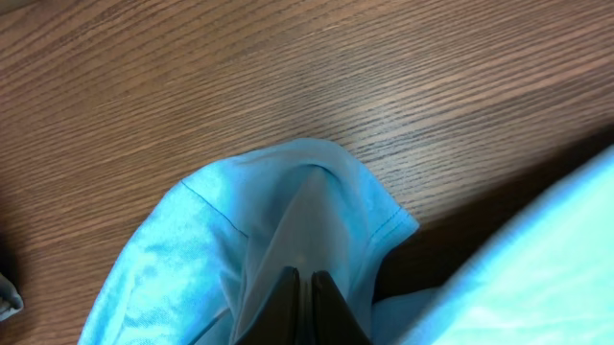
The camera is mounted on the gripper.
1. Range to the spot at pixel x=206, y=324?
0.199 metres
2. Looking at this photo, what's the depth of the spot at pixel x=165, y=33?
0.209 metres
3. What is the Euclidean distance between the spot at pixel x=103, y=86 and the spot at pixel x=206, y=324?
0.176 metres
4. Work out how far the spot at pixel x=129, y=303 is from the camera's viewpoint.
0.202 metres
